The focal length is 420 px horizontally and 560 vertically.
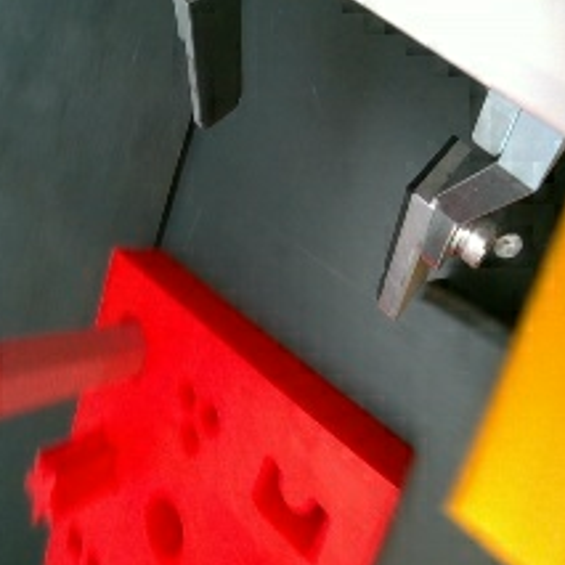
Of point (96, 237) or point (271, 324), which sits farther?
point (96, 237)

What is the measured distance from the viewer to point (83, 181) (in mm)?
312

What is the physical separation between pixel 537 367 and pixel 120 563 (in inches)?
11.70

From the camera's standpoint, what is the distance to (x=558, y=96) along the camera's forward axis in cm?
6.2

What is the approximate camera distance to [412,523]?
0.841ft

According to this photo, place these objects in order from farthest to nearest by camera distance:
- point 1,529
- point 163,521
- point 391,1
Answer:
point 1,529 > point 163,521 > point 391,1

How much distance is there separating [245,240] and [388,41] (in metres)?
0.140

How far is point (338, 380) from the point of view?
0.909 feet

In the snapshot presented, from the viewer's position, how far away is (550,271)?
17.0 centimetres

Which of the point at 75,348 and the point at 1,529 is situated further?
the point at 1,529

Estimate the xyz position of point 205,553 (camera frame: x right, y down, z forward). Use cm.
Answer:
(-5.0, 13.2, 27.0)

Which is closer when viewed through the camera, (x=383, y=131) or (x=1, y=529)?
(x=383, y=131)

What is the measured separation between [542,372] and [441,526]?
0.406ft

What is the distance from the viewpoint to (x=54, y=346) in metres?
0.236

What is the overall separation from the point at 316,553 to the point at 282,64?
23.8 centimetres

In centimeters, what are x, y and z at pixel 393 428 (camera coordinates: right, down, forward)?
(6.9, 6.8, 26.1)

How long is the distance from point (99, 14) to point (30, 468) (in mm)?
296

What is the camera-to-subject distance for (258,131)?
0.991ft

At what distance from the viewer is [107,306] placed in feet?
1.020

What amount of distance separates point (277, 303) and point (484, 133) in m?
0.205

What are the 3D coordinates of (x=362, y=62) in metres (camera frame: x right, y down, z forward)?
(0.051, -0.106, 0.265)

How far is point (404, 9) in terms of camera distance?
2.79 inches

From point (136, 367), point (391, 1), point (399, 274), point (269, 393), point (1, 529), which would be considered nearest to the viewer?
point (391, 1)
